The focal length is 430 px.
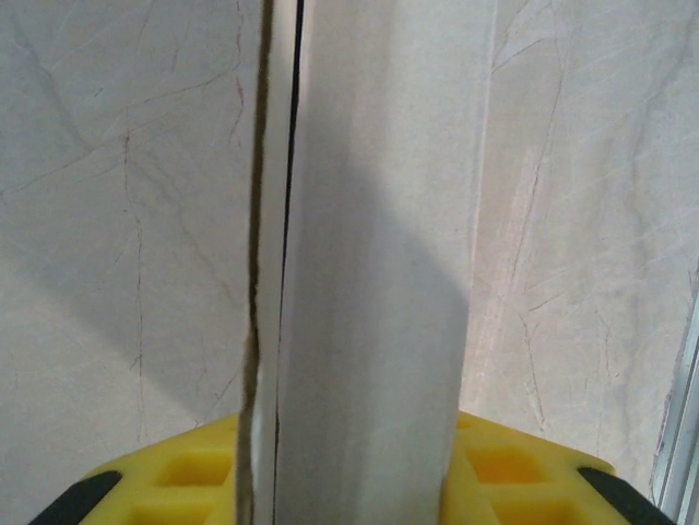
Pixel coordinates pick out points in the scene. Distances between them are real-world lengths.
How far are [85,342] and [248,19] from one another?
0.161 metres

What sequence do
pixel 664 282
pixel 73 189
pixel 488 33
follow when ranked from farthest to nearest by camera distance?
pixel 664 282 → pixel 73 189 → pixel 488 33

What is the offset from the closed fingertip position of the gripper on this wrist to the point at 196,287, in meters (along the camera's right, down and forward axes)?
(-0.066, -0.025, 0.098)

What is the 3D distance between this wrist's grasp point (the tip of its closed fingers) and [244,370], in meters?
0.111

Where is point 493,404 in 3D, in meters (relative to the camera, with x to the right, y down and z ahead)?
(0.071, 0.067, 0.203)

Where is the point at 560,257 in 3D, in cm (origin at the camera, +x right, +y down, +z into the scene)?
(10.4, -0.3, 20.4)

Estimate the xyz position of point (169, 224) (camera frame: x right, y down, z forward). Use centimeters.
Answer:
(-7.7, -1.7, 18.9)

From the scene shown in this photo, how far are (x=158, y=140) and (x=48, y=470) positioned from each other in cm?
15.4

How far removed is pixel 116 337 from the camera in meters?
0.189

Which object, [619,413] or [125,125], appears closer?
[125,125]

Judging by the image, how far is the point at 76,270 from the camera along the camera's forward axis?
18.7 centimetres

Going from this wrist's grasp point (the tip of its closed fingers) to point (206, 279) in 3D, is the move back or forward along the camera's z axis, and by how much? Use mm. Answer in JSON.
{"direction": "forward", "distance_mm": 99}

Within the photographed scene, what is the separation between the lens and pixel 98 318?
188 mm

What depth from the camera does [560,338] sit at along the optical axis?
20.5cm

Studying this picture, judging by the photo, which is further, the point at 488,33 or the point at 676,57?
the point at 676,57

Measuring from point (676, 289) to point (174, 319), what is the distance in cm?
24.0

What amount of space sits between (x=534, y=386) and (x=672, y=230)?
0.336ft

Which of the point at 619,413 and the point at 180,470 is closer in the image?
the point at 180,470

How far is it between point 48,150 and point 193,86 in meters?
0.069

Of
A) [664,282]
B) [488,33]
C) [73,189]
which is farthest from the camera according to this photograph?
[664,282]

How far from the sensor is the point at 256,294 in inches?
7.58

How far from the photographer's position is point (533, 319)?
204 millimetres

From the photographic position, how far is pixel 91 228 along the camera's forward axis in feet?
0.613

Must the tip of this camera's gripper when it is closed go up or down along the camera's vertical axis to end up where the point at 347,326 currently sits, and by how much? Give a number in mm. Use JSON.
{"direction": "up", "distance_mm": 27}

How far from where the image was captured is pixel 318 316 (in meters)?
0.058

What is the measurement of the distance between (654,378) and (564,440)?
55 millimetres

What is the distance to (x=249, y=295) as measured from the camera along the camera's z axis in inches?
7.57
